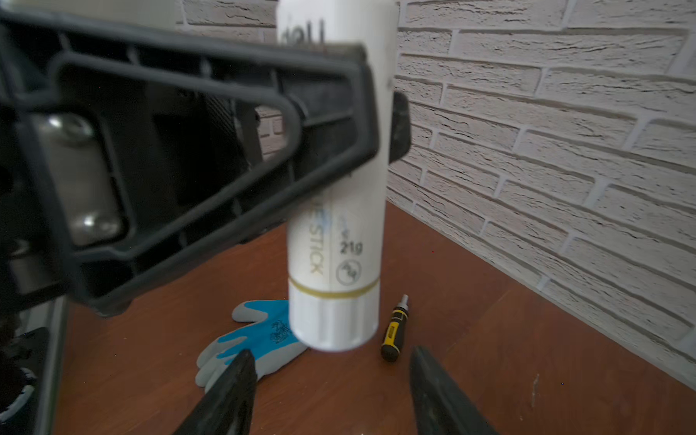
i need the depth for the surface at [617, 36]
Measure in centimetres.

37.6 cm

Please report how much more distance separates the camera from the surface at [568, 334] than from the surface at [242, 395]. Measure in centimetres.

37.1 cm

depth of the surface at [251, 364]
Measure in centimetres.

8.8 cm

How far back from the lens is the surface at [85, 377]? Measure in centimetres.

33.2 cm

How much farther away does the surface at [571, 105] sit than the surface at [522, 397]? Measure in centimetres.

6.9 cm

